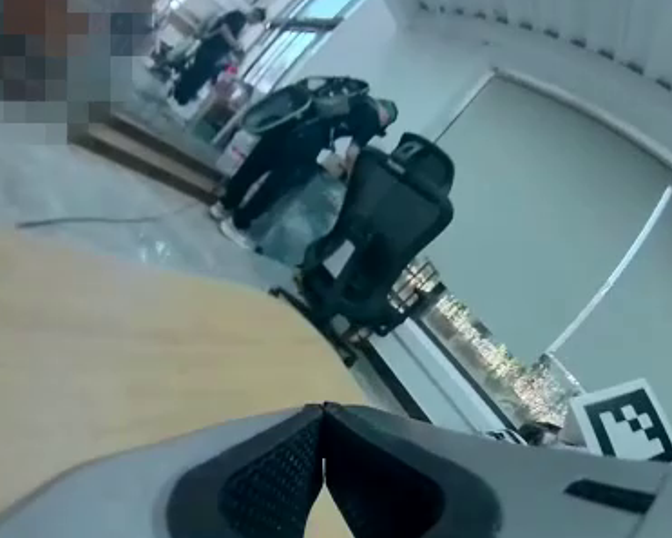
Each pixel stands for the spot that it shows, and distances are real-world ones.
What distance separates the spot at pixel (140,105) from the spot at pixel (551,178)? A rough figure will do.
346 centimetres
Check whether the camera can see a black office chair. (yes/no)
yes
